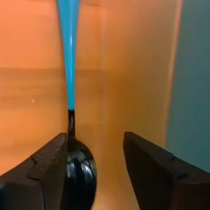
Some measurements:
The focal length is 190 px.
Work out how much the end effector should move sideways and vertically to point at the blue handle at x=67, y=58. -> Left: 1.8 centimetres, then up: 4.1 centimetres.
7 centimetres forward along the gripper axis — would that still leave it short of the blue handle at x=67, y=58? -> No.
